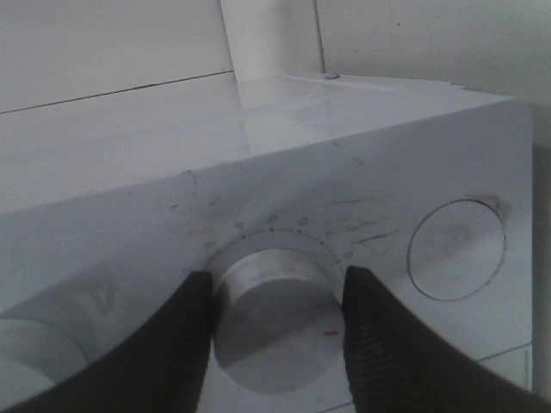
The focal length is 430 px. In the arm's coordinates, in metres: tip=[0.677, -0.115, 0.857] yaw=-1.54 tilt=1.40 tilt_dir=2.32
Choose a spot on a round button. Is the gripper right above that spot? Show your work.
Round button: at (456, 249)
Where the gripper would land: (276, 301)
Offset right in the picture ≈ -0.006 m, after correcting for the viewing angle (in raw pixels, the point is right of the landing spot)
Offset up in the picture ≈ -0.011 m, after correcting for the viewing angle (in raw pixels, the point is above the landing spot)
Picture right, in the arm's axes = (cos(yaw), sin(yaw)) = (cos(-1.54), sin(-1.54)) = (0.031, -1.000)
Picture up, in the arm's axes = (-sin(yaw), cos(yaw)) = (1.000, 0.031)
Move = offset right × picture right + offset up × picture up = -0.006 × (0.031, -1.000) + (-0.011) × (1.000, 0.031) = (-0.011, 0.006) m
Goal = tip + move = (0.677, -0.115) + (-0.011, 0.006) = (0.666, -0.109) m
Distance to move = √((-0.011)² + 0.006²) = 0.013 m
Lined up (within 0.02 m)? 0.013 < 0.02, so yes
